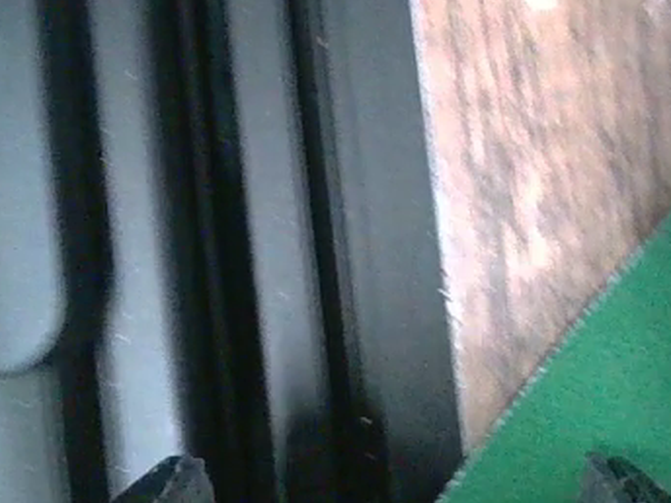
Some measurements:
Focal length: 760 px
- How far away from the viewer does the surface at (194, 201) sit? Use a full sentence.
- The surface at (194, 201) lies at roughly 10.8 centimeters from the camera.
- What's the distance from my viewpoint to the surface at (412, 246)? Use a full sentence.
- The camera sees the surface at (412, 246) at a depth of 10.0 centimeters.
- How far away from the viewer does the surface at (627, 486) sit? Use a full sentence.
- The surface at (627, 486) sits 8.1 centimeters from the camera.
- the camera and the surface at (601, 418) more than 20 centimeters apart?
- no
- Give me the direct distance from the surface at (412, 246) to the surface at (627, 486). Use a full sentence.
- The estimated distance from the surface at (627, 486) to the surface at (412, 246) is 3.9 centimeters.
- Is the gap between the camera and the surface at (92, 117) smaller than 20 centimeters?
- yes
